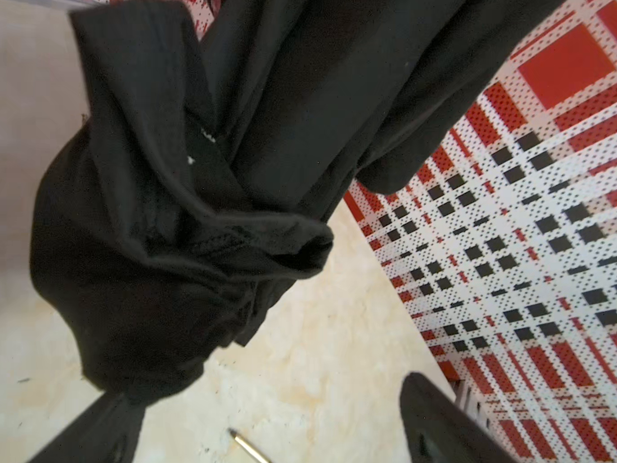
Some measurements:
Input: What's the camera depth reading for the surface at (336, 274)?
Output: approximately 0.469 m
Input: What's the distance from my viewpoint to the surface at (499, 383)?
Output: approximately 0.579 m
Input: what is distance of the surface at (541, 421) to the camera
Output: approximately 0.563 m
